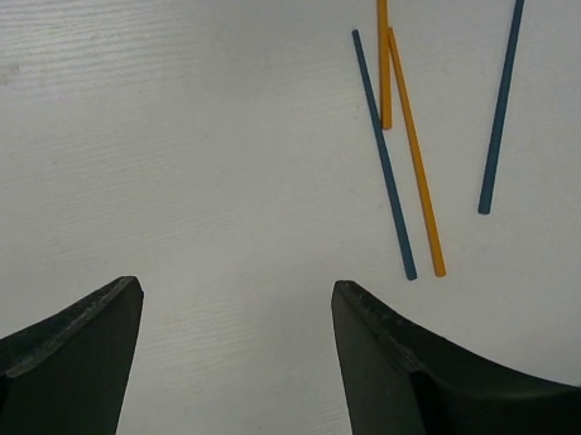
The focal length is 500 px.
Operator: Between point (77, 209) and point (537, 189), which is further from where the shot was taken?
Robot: Point (537, 189)
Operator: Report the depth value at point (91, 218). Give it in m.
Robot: 0.327 meters
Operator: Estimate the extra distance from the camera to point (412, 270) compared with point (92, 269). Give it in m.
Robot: 0.051 meters
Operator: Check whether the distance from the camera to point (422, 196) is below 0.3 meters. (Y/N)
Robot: N
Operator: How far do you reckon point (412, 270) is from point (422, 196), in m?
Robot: 0.057 meters
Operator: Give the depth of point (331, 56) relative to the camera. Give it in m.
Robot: 0.348 meters
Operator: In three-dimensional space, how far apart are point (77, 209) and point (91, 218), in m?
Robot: 0.011 meters
